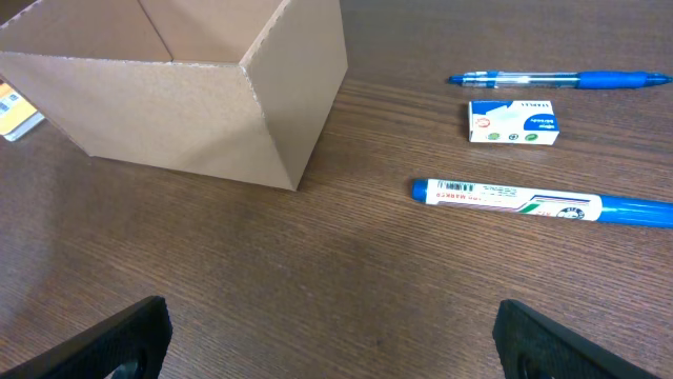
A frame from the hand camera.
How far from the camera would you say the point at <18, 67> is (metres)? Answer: 0.202 metres from the camera.
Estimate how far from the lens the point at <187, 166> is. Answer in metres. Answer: Its depth is about 0.252 metres.
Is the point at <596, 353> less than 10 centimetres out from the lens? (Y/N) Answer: Y.
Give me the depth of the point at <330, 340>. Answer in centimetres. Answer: Close to 18.2 centimetres.
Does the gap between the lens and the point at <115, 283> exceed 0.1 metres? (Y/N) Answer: Y.
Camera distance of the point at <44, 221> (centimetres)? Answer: Close to 26.0 centimetres.
